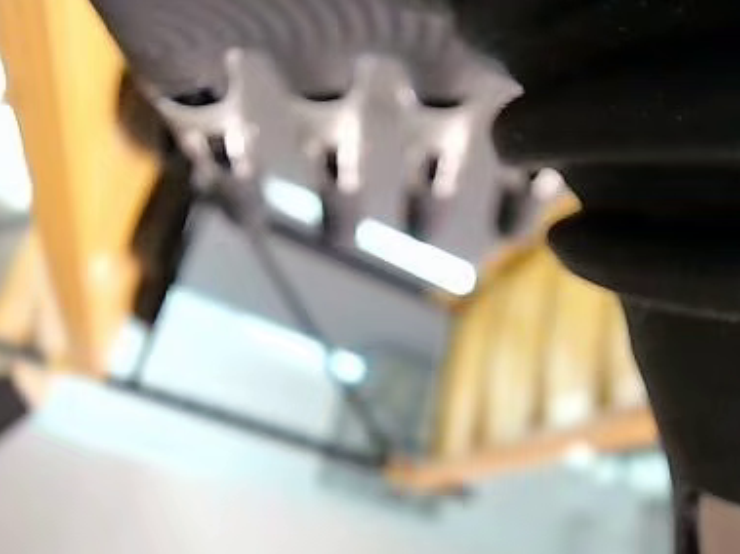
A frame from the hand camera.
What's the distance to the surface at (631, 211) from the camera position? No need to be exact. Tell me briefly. 3 inches or so.
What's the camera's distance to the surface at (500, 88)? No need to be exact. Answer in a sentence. The depth is 5 inches.
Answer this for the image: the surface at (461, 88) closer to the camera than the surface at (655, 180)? No.
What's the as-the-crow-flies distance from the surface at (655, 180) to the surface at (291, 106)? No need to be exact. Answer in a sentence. That's roughly 3 inches.
